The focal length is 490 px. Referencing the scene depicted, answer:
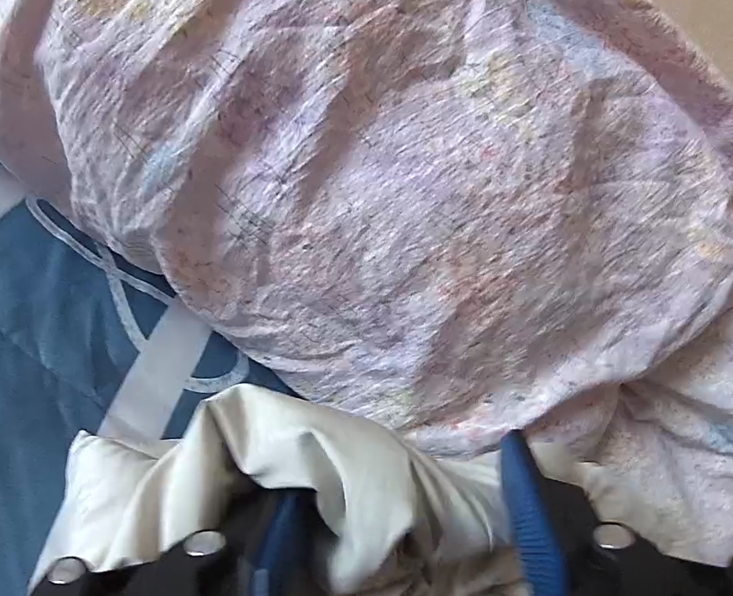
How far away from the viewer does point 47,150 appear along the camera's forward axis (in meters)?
0.185

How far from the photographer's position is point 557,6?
8.69 inches

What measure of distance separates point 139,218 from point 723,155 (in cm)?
34.8

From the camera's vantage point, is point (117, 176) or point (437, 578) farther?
point (117, 176)

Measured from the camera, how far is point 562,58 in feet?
0.703

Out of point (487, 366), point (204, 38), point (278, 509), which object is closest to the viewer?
point (278, 509)

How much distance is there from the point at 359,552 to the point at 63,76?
0.688ft

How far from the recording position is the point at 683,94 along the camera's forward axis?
23.9cm

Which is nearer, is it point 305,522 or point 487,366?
point 305,522

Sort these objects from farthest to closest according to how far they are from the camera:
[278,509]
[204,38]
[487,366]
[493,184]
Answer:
[487,366] > [493,184] > [204,38] > [278,509]

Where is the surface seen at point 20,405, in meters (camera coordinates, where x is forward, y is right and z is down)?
(0.162, -0.146, 0.042)

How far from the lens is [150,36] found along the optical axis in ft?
0.546

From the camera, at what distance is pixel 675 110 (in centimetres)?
23.9

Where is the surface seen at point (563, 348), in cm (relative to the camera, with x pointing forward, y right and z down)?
(25.6, 11.0, 2.8)

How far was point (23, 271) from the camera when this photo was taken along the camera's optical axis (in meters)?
0.191

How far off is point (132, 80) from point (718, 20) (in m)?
0.399

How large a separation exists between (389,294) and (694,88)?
233 millimetres

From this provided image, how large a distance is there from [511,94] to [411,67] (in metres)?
0.049

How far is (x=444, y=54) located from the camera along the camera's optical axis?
0.662ft

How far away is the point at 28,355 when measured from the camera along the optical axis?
0.176 m

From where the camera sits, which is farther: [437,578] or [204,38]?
[204,38]

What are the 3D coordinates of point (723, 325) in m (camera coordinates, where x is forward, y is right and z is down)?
(0.315, 0.286, 0.018)

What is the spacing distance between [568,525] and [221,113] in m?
0.186
